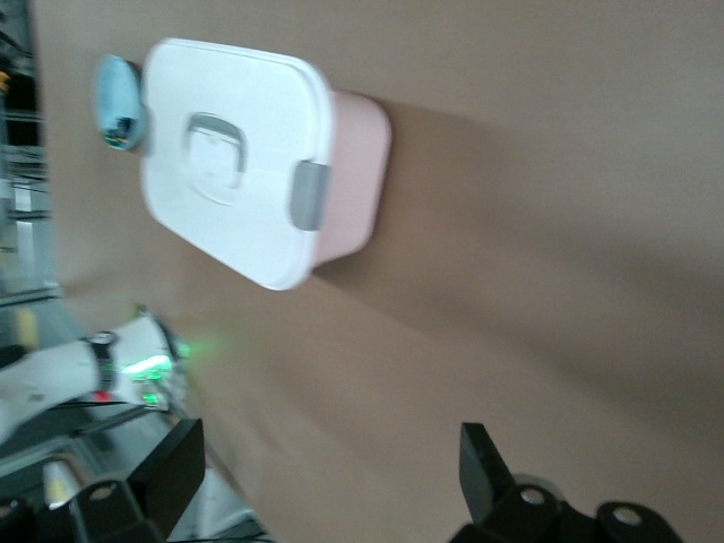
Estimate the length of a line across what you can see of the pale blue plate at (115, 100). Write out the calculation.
True size ~ 20.1 cm
Edges: (110, 54), (127, 149)
Apparent size = sqrt((127 - 110)**2 + (149 - 54)**2) = 97 px
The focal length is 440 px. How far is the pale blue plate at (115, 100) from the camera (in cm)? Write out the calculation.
Distance = focal length * true size / apparent size = 440 * 20.1 / 97 = 91.2 cm
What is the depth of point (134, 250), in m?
1.016
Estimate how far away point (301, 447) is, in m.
0.746
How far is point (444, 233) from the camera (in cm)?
50.8
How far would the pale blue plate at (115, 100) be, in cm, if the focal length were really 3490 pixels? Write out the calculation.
Distance = focal length * true size / apparent size = 3490 * 20.1 / 97 = 723.2 cm
